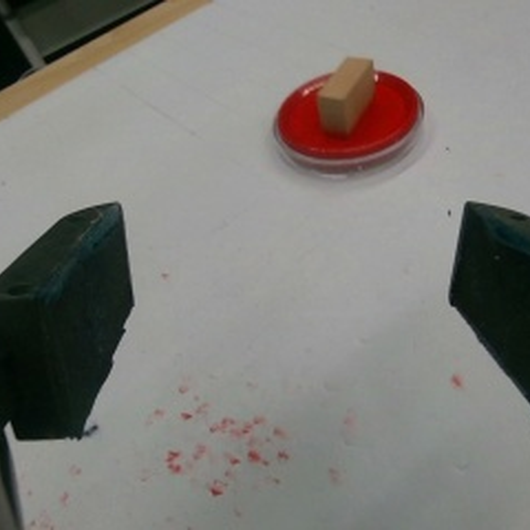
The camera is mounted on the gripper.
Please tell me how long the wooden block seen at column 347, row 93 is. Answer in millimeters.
Estimated 40 millimeters.

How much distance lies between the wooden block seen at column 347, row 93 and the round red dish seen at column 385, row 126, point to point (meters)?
Straight line: 0.029 meters.

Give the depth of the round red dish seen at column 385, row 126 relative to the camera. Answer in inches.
It's roughly 9.6 inches from the lens.

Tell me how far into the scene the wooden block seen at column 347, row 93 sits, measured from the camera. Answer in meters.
Estimated at 0.228 meters.

